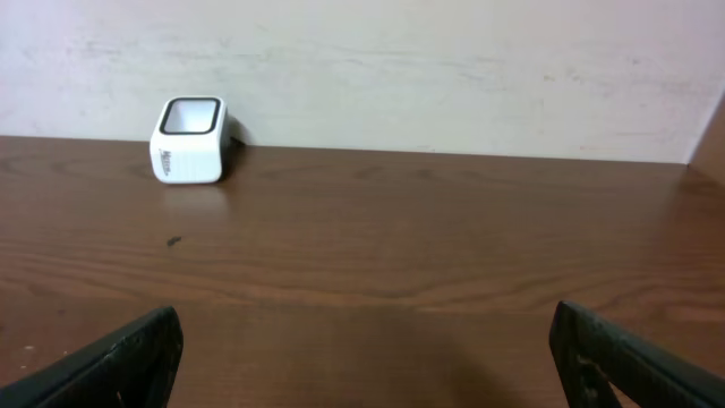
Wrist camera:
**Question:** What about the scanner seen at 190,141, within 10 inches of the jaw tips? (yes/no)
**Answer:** No.

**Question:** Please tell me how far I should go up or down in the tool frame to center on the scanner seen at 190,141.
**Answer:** Down 2.0 inches.

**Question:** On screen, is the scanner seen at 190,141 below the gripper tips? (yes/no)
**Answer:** No.

